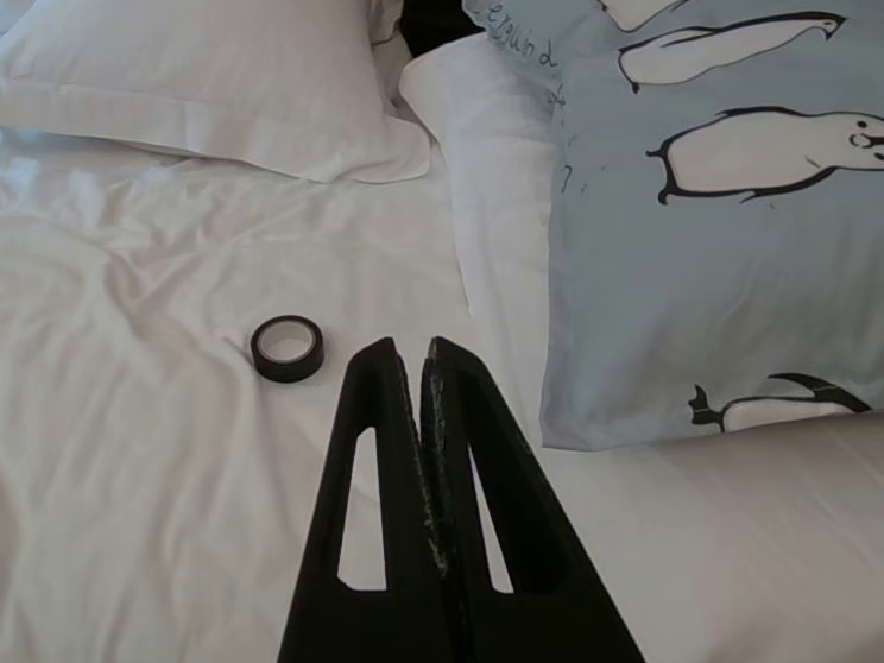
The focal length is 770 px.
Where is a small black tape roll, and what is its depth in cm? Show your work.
Position in the image: (284, 328)
Opposite edges: (250, 352), (322, 345)
Size in pixels = sqrt((322 - 250)^2 + (352 - 345)^2) = 72 px
Physical size: about 5.4 cm
Distance = focal length * physical size / size in pixels = 770 * 5.4 / 72 = 57.8 cm
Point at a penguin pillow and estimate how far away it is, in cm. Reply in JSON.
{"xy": [839, 185], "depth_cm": 36.8}
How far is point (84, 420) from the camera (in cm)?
53.0
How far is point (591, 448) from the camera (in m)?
0.36
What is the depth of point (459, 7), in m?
0.99
